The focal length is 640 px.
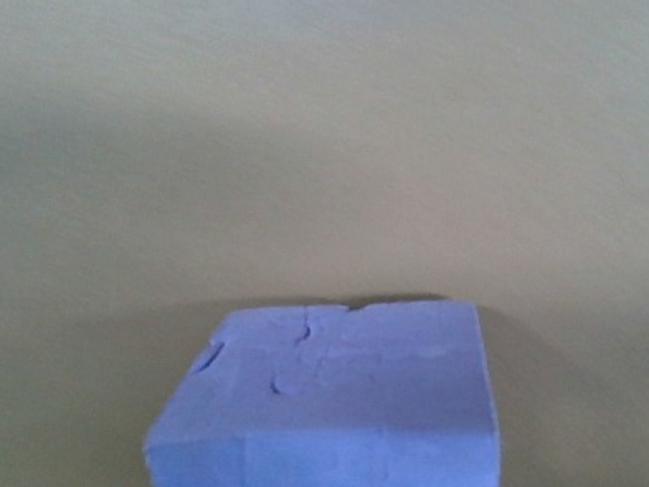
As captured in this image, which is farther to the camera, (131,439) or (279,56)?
(131,439)

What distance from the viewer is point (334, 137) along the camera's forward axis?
6.30 inches

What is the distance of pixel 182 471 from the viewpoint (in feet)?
0.343

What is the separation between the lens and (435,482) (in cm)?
10.0

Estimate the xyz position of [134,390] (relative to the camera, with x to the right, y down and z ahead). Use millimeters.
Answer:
(-53, 41, 182)

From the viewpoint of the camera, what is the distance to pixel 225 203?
168mm

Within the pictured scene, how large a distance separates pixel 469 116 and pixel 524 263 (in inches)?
1.52

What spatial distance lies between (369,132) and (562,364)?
0.077 metres

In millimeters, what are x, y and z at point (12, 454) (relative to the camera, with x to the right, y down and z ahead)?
(-91, 62, 192)

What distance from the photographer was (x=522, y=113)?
15.2 centimetres

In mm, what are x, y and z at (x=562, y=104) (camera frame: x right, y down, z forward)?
(56, -33, 150)

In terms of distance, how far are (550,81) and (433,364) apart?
0.075 m

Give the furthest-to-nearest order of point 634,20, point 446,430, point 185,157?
point 185,157, point 634,20, point 446,430

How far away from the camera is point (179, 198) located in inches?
6.66

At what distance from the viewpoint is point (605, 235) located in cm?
15.3

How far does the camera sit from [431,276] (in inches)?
6.38

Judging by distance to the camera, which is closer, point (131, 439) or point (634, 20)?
point (634, 20)

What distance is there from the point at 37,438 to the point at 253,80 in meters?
0.120

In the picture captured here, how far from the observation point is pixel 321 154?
0.529ft

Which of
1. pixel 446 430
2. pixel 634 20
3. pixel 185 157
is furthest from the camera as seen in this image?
pixel 185 157

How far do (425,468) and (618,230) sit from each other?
0.087 m

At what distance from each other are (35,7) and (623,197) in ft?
0.486

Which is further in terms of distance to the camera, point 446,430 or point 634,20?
point 634,20
